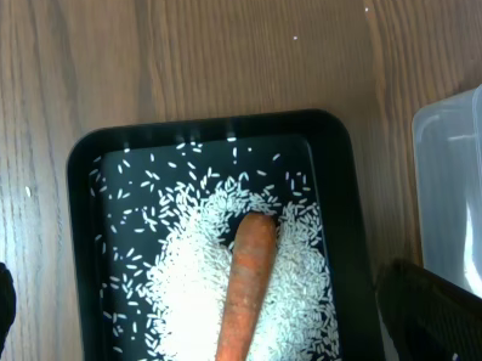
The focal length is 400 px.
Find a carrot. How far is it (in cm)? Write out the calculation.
Pixel: (256, 232)
Opposite edges: (228, 285), (265, 291)
Apparent span = √((265 - 228)² + (291 - 285)²) = 37 px
True span ≈ 2.6 cm
Distance from the camera = focal length · true span / apparent span = 400 · 2.6 / 37 = 28.1 cm
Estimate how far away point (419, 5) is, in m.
0.344
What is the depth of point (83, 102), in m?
0.282
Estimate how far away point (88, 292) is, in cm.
25.0
